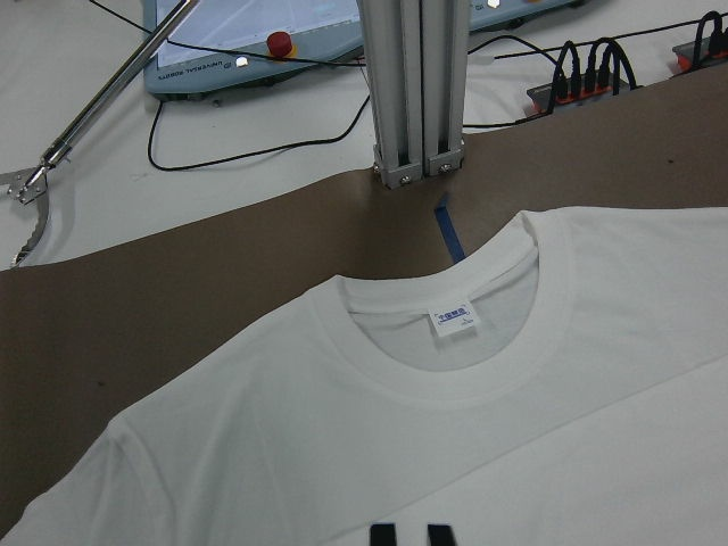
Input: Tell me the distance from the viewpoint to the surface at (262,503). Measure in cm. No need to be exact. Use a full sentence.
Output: The surface at (262,503) appears at a camera distance of 33 centimetres.
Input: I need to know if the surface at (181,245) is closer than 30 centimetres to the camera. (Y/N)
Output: N.
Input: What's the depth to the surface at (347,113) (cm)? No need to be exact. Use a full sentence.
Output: The surface at (347,113) lies at roughly 62 centimetres from the camera.
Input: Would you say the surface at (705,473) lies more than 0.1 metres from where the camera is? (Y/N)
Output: Y.
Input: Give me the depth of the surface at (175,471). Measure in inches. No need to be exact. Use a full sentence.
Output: The surface at (175,471) appears at a camera distance of 13 inches.
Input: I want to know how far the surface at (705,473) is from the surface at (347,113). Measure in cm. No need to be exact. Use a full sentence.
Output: Going straight from the surface at (705,473) to the surface at (347,113) covers 49 centimetres.
